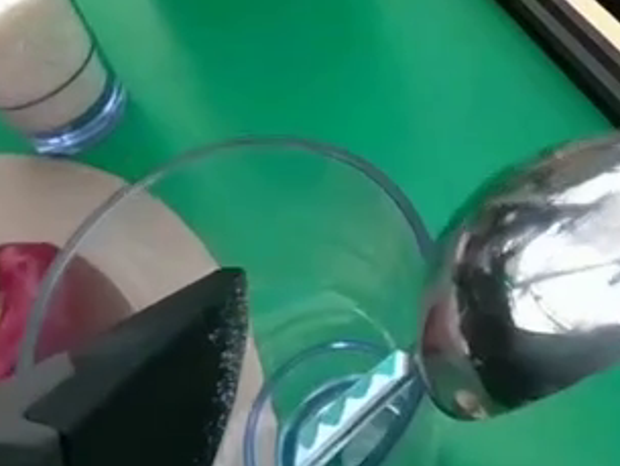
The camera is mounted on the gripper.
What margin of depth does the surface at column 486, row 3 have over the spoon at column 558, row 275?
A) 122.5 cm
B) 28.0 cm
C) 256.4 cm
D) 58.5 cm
B)
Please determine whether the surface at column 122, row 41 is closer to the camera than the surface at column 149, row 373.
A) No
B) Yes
A)
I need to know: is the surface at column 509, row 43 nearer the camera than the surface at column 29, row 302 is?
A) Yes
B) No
B)
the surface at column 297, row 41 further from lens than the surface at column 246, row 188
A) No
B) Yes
B)
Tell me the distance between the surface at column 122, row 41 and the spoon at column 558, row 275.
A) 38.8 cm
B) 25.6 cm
A)
